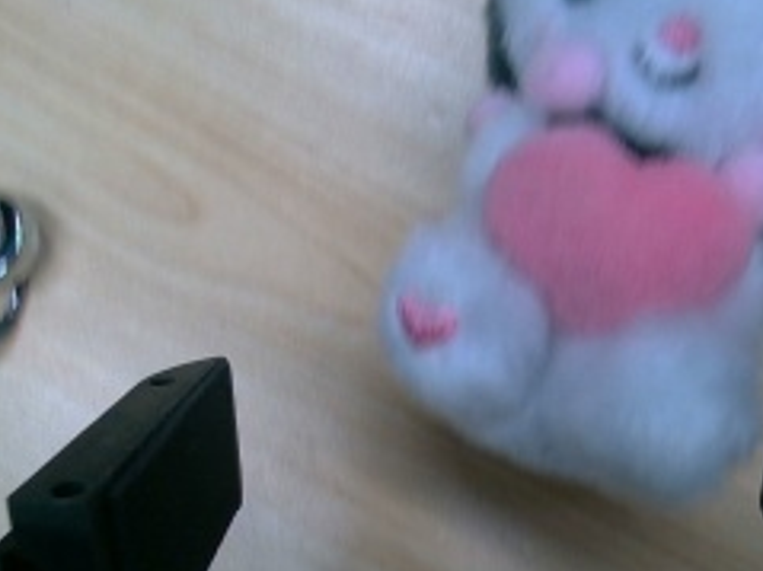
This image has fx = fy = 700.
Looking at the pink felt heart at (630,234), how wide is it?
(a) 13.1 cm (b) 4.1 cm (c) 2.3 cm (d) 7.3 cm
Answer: (c) 2.3 cm
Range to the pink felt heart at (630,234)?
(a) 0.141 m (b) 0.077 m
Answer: (b) 0.077 m
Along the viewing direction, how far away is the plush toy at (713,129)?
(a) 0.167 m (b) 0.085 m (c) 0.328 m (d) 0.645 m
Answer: (b) 0.085 m
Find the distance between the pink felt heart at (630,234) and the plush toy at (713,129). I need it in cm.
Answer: 2.0 cm
